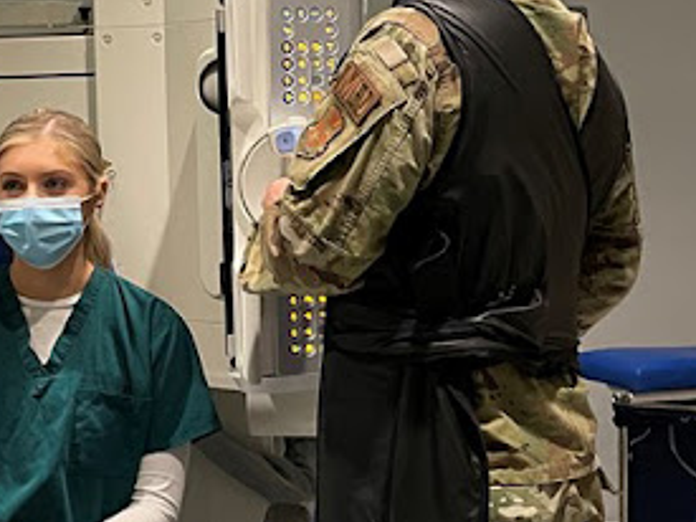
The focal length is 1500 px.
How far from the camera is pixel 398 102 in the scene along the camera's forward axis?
69.9 inches

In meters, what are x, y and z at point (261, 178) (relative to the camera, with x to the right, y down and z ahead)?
(-0.14, -0.13, 2.43)

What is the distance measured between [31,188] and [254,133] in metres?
0.39

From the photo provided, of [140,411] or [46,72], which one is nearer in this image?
[140,411]

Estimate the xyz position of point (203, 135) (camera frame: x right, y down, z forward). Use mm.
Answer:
(-274, -239, 2841)

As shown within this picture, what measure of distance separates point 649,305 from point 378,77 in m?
2.08

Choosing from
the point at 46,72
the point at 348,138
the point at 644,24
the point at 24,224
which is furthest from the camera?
the point at 644,24

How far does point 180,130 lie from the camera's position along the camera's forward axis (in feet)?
9.53

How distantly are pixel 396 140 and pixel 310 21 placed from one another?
0.71 meters

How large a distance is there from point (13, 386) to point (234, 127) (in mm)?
554

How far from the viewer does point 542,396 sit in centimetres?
194

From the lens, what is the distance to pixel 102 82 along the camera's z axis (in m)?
2.95

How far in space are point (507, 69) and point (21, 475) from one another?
3.17 ft

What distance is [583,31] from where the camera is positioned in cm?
194

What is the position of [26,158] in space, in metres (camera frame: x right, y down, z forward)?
(-0.49, -0.16, 2.25)

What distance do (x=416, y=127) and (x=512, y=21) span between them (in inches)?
7.5

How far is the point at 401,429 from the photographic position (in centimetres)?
189

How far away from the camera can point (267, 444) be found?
3.17 m

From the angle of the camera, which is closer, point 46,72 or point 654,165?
point 46,72

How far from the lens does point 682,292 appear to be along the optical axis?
3.73m

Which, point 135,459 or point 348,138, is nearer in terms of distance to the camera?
point 348,138

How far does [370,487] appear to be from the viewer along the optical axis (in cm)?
191

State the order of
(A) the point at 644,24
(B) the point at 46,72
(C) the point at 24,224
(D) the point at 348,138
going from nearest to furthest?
1. (D) the point at 348,138
2. (C) the point at 24,224
3. (B) the point at 46,72
4. (A) the point at 644,24
